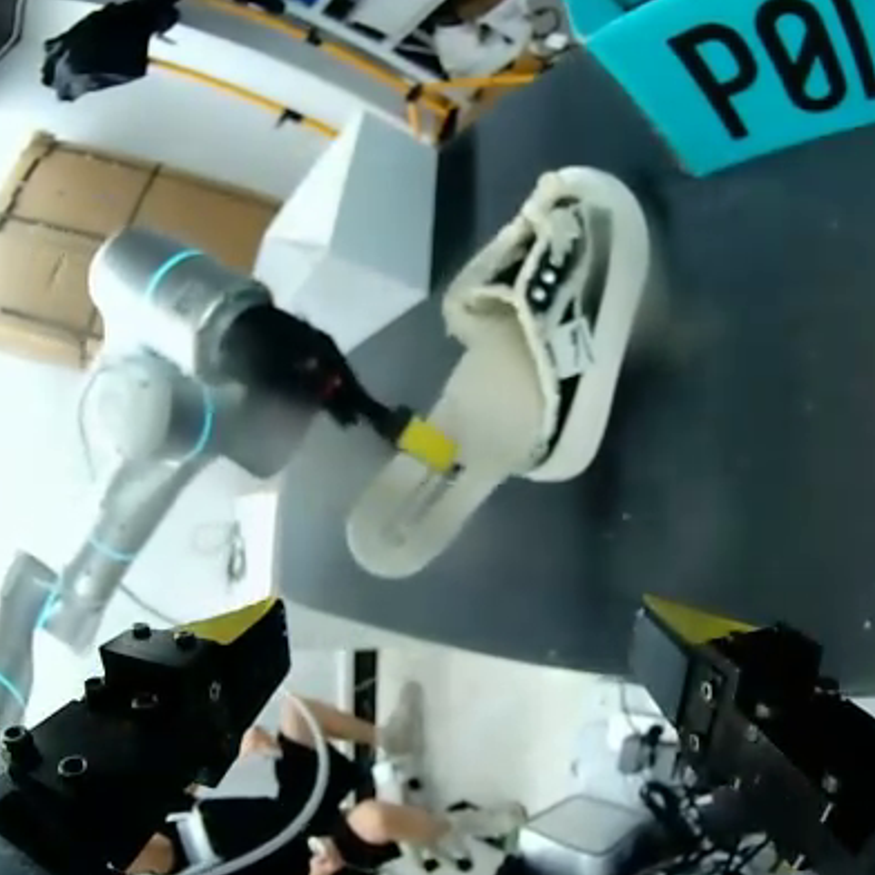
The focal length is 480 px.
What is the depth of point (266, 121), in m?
1.600
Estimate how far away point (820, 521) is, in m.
0.207
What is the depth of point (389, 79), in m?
1.657
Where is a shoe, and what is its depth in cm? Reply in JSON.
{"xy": [563, 304], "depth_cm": 30.6}
